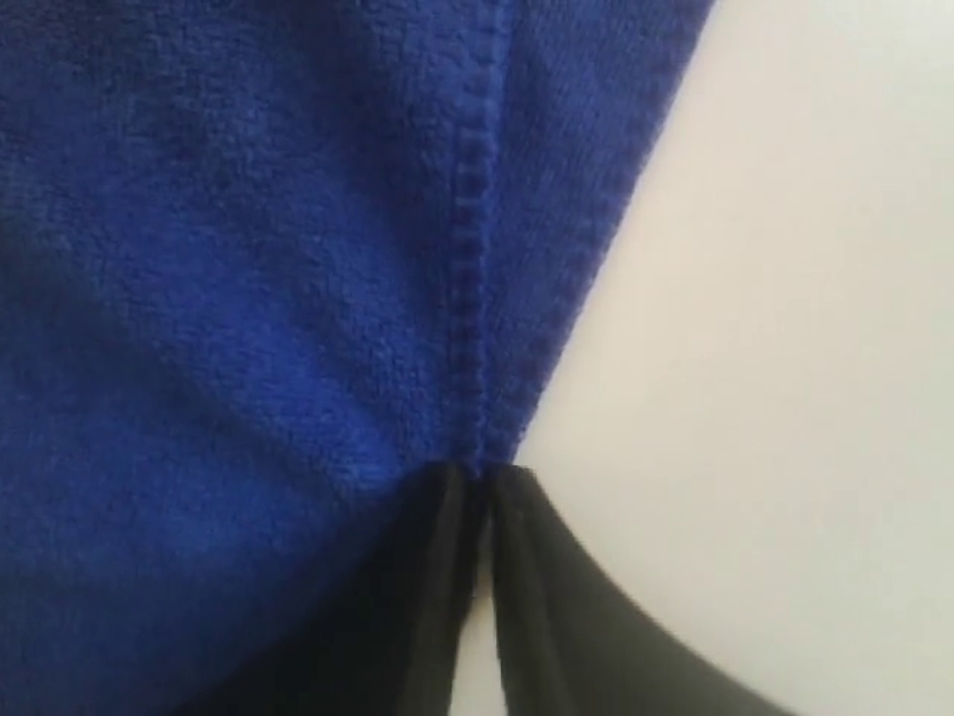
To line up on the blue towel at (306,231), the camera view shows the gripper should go up.
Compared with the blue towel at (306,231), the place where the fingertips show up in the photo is lower.
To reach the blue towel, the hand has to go left.
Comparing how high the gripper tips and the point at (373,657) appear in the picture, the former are higher.
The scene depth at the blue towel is 4.5in.
